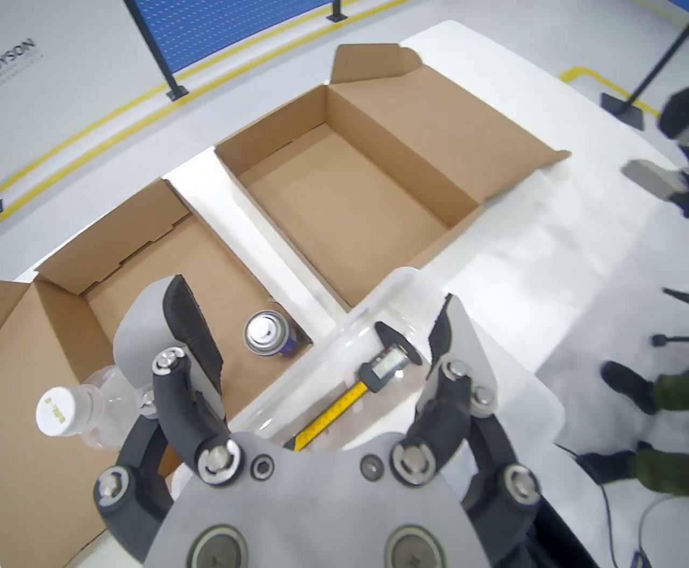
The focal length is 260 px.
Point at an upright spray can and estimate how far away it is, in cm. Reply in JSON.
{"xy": [266, 334], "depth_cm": 22.6}
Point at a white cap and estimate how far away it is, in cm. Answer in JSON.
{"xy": [81, 409], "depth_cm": 14.9}
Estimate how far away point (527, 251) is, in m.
0.36
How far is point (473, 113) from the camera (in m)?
0.45
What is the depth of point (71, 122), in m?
1.53
